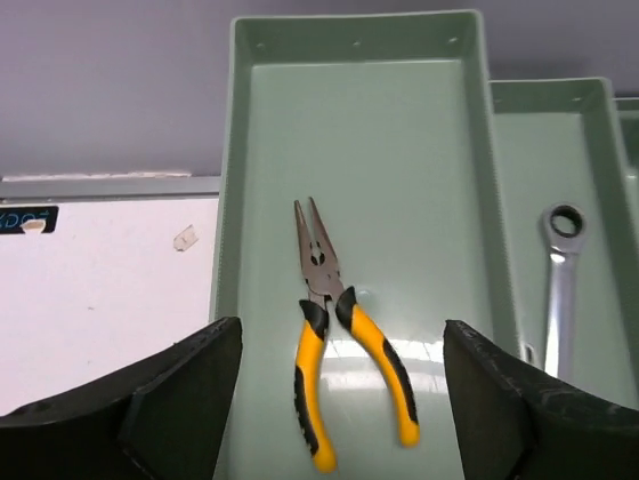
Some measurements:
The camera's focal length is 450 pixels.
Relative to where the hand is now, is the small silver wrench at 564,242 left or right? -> Right, as far as I can tell.
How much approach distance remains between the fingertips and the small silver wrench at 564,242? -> Something like 6.4 inches.
